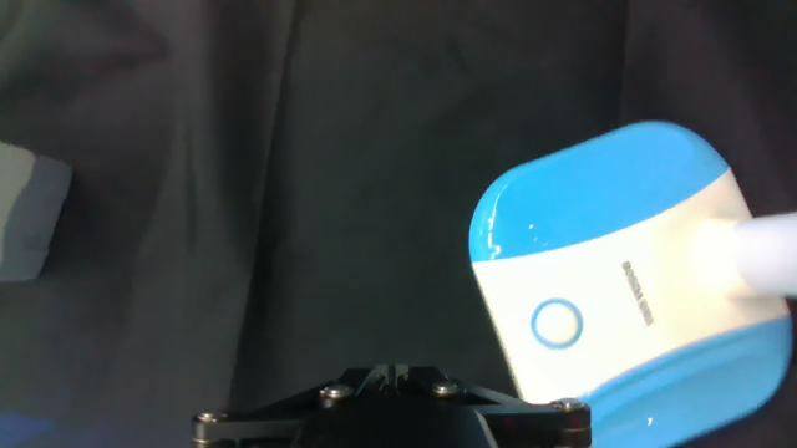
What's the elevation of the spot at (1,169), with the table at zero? 2.4 inches
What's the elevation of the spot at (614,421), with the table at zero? 0.9 inches
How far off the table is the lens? 13.0 inches
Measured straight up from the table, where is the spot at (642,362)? 1.2 inches
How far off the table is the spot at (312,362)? 0.0 inches
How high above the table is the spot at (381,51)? 0.0 inches
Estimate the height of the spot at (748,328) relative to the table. 1.2 inches
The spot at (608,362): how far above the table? 1.2 inches
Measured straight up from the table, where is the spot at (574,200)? 1.0 inches
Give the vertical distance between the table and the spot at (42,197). 1.0 inches
